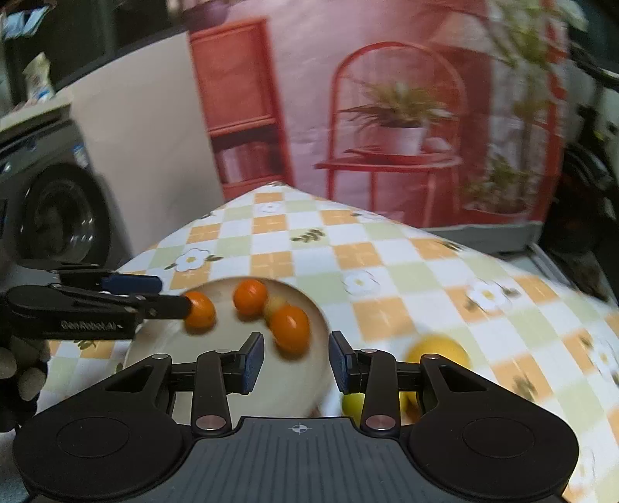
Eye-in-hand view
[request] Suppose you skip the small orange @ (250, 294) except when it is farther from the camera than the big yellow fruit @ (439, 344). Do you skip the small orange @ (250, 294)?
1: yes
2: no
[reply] 2
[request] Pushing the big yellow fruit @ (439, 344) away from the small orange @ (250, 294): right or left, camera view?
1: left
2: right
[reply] 2
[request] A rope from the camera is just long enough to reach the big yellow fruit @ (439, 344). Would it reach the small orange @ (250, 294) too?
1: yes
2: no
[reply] 2
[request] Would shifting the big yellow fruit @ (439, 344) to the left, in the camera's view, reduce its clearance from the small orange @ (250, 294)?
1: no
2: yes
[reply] 2
